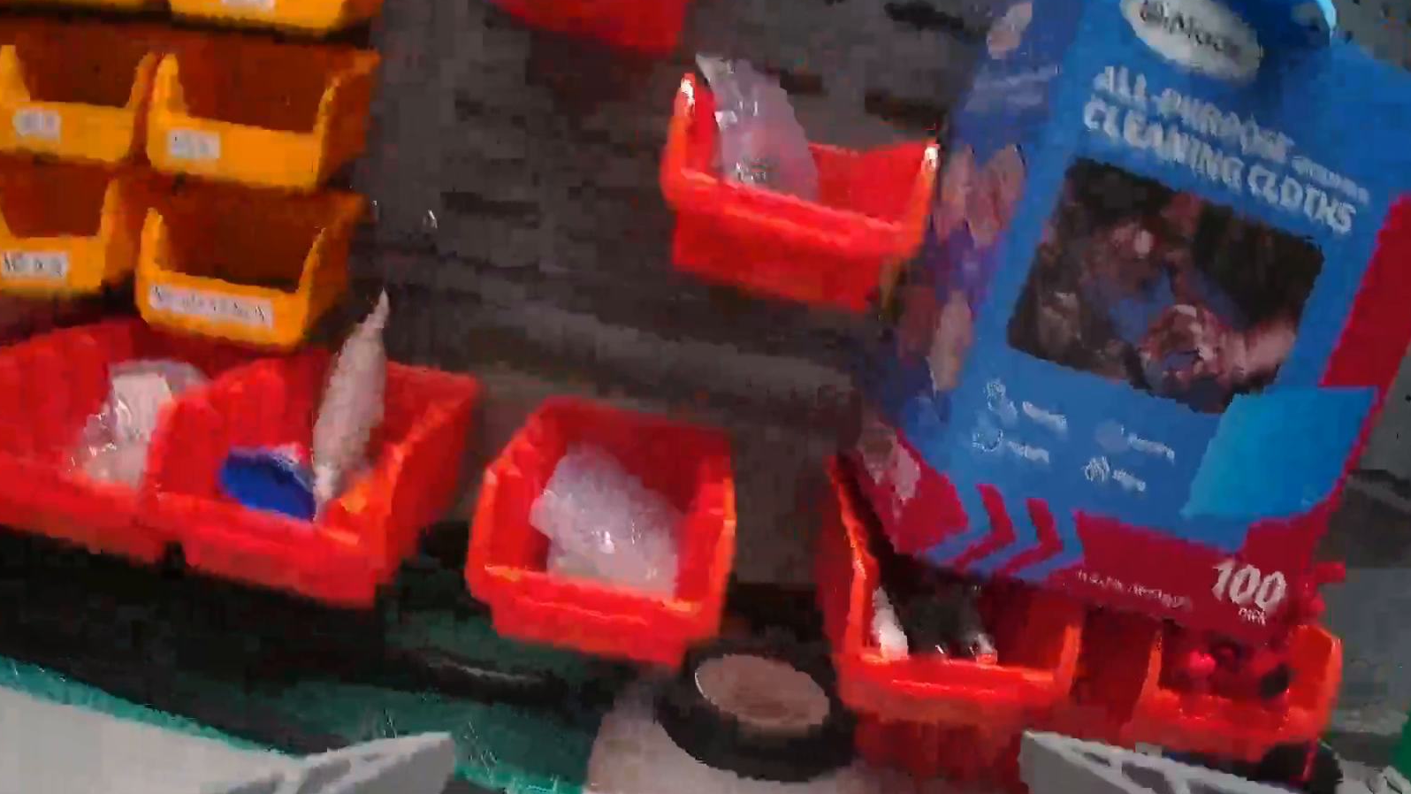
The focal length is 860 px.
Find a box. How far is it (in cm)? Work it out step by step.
Location: (1165, 289)
Endpoints: (1040, 583), (1261, 33)
Size in pixels = sqrt((1261 - 1040)**2 + (583 - 33)**2) = 593 px
True size ~ 22.2 cm
Depth = focal length * true size / size in pixels = 860 * 22.2 / 593 = 32.2 cm
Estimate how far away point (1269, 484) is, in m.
0.334
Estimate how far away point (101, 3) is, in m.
0.394
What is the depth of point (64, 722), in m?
0.382
